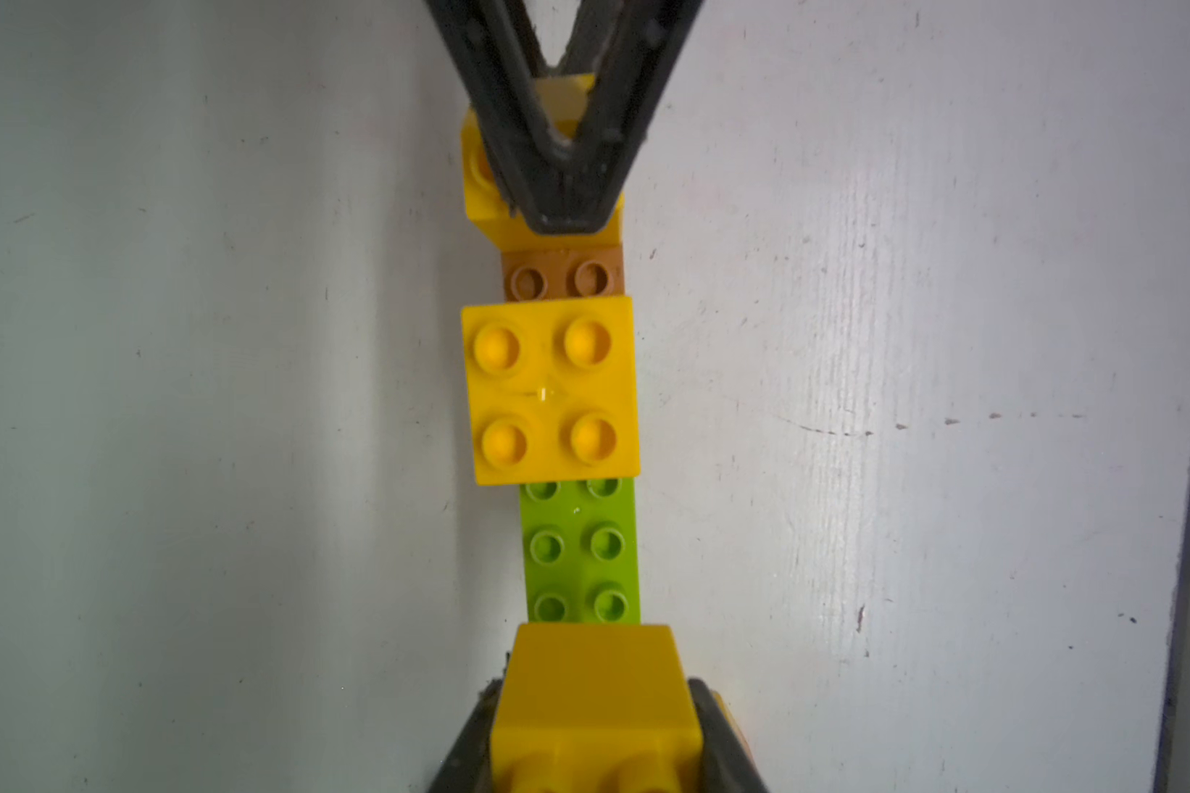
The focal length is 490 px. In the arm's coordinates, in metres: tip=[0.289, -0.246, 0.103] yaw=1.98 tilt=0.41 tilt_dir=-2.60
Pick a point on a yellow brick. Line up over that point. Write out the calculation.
Yellow brick: at (552, 391)
Where the gripper would land: (599, 705)
Gap right in the image ≈ -0.010 m
Gap up in the image ≈ 0.057 m
Image right, in the arm's axes = (cos(yaw), sin(yaw)) = (cos(1.98), sin(1.98)) = (-0.398, 0.917)
Image up, in the arm's axes = (-sin(yaw), cos(yaw)) = (-0.917, -0.398)
Move = gap right · image right + gap up · image up = -0.010 · (-0.398, 0.917) + 0.057 · (-0.917, -0.398) = (-0.048, -0.032) m
Target = tip + move = (0.289, -0.246) + (-0.048, -0.032) = (0.241, -0.278) m
Distance to move = √((-0.048)² + (-0.032)²) = 0.058 m
Lined up already (within 0.02 m)? 0.058 ≥ 0.02, so no
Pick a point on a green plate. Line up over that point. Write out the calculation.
Green plate: at (583, 554)
Where the gripper would land: (599, 705)
Gap right in the image ≈ -0.005 m
Gap up in the image ≈ 0.022 m
Image right, in the arm's axes = (cos(yaw), sin(yaw)) = (cos(1.98), sin(1.98)) = (-0.398, 0.917)
Image up, in the arm's axes = (-sin(yaw), cos(yaw)) = (-0.917, -0.398)
Move = gap right · image right + gap up · image up = -0.005 · (-0.398, 0.917) + 0.022 · (-0.917, -0.398) = (-0.018, -0.013) m
Target = tip + move = (0.289, -0.246) + (-0.018, -0.013) = (0.271, -0.259) m
Distance to move = √((-0.018)² + (-0.013)²) = 0.022 m
Lined up already (within 0.02 m)? 0.022 ≥ 0.02, so no
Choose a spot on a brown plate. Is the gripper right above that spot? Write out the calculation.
Brown plate: at (564, 274)
Where the gripper would land: (599, 705)
Gap right in the image ≈ -0.008 m
Gap up in the image ≈ 0.081 m
Image right, in the arm's axes = (cos(yaw), sin(yaw)) = (cos(1.98), sin(1.98)) = (-0.398, 0.917)
Image up, in the arm's axes = (-sin(yaw), cos(yaw)) = (-0.917, -0.398)
Move = gap right · image right + gap up · image up = -0.008 · (-0.398, 0.917) + 0.081 · (-0.917, -0.398) = (-0.071, -0.040) m
Target = tip + move = (0.289, -0.246) + (-0.071, -0.040) = (0.218, -0.286) m
Distance to move = √((-0.071)² + (-0.040)²) = 0.081 m
Lined up (within 0.02 m)? 0.081 ≥ 0.02, so no
